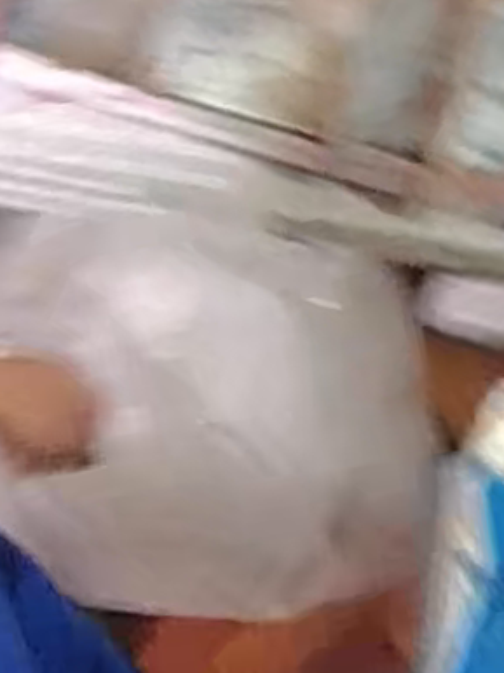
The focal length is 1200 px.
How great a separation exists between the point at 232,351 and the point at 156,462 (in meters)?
0.151

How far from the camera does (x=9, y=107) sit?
0.767 metres

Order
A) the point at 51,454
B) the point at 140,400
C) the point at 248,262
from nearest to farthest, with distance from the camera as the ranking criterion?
the point at 51,454 < the point at 140,400 < the point at 248,262

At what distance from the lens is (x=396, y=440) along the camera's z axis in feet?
3.579

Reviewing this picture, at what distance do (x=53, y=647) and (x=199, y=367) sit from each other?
1.776ft

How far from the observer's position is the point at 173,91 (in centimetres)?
77.1

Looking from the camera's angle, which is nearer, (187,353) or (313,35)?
(313,35)

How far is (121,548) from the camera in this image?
1073 millimetres

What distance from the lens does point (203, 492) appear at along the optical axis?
104.2cm

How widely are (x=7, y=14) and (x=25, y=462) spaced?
0.291 meters

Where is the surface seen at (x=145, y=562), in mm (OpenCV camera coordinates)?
(-97, 206, 1090)

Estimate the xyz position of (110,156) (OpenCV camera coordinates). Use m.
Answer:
(-0.091, -0.116, 0.769)

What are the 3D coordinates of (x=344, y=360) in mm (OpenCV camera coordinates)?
(82, 21, 1086)

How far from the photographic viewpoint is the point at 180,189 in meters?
0.774

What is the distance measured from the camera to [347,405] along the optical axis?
1094 mm

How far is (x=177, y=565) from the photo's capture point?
109.9 centimetres

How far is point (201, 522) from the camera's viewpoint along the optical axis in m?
1.067

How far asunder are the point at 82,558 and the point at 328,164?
494mm

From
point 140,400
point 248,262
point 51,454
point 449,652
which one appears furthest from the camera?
point 248,262

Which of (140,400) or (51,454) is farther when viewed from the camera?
(140,400)

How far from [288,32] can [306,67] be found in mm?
28

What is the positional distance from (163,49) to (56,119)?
8.1 centimetres
